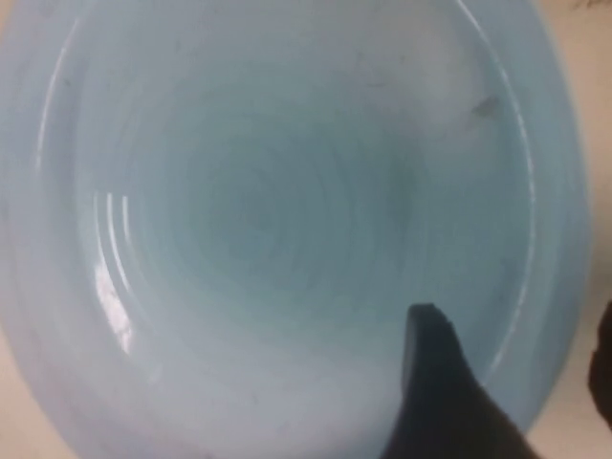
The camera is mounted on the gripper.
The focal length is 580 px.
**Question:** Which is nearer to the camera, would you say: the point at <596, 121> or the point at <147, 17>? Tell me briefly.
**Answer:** It's the point at <596, 121>.

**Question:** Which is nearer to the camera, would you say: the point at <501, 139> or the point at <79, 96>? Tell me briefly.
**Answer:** It's the point at <501, 139>.

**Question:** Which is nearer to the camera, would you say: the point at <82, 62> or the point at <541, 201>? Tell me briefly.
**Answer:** It's the point at <541, 201>.

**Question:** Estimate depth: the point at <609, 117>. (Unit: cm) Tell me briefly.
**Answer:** Approximately 13.2 cm.

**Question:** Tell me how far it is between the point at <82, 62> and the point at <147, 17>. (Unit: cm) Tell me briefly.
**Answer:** It's about 3.3 cm.

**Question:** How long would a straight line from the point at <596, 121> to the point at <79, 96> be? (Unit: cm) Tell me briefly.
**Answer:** They're about 16.9 cm apart.

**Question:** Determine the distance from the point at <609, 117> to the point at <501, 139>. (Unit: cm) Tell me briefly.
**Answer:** I'd say 2.4 cm.

